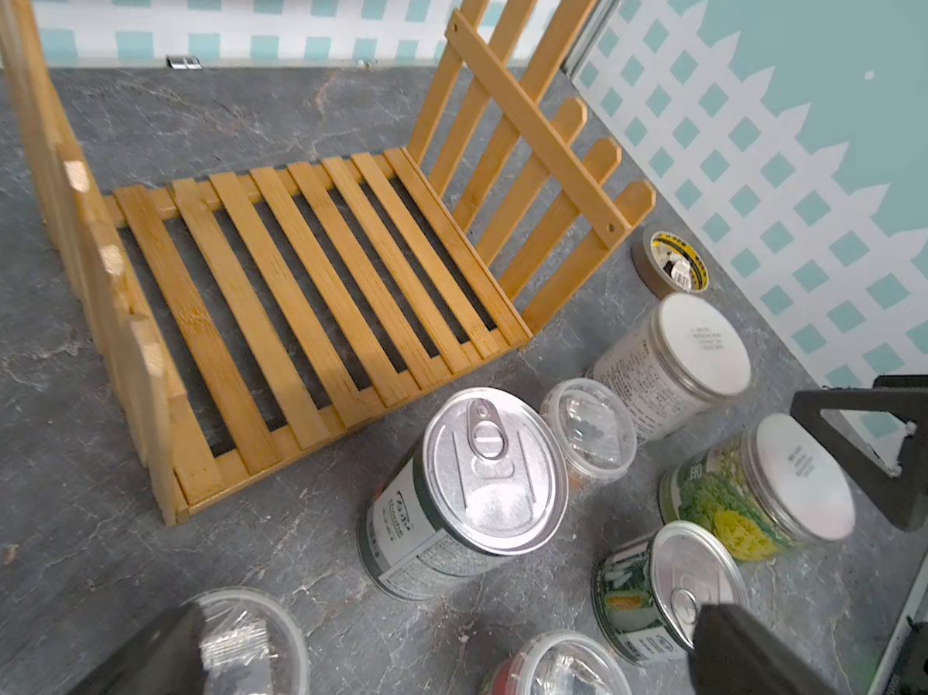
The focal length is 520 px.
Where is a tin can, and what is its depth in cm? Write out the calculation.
Pixel: (468, 506)
Edge pixels: (403, 459), (528, 552)
Size in pixels = sqrt((528 - 403)**2 + (552 - 459)**2) = 156 px
Actual size ~ 6.7 cm
Depth = focal length * actual size / size in pixels = 520 * 6.7 / 156 = 22.3 cm
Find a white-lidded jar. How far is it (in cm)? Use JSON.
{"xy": [675, 368], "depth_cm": 36.9}
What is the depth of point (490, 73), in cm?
38.3
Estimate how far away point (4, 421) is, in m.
0.276
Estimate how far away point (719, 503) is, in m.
0.373
